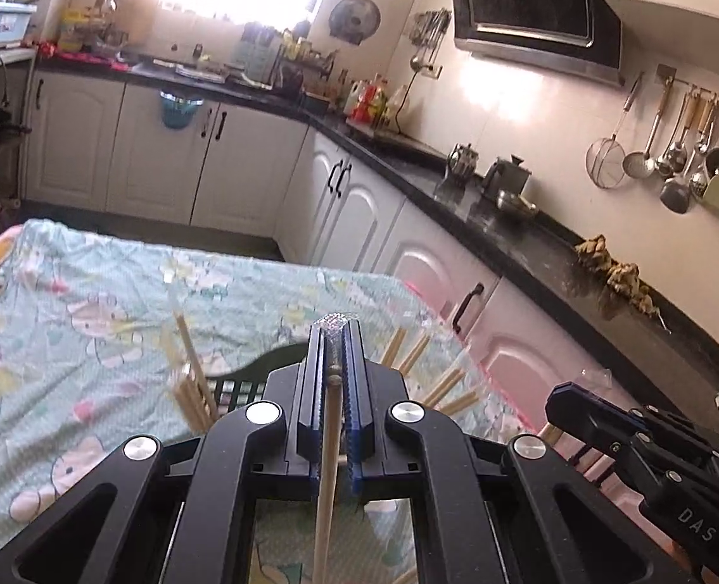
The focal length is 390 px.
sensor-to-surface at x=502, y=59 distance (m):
1.365
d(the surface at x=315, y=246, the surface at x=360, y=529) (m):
1.225
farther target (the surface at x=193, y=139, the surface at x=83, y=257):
surface at x=193, y=139
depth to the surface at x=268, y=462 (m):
0.074
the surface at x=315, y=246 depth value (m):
1.474
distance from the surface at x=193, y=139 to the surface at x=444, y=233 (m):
1.136
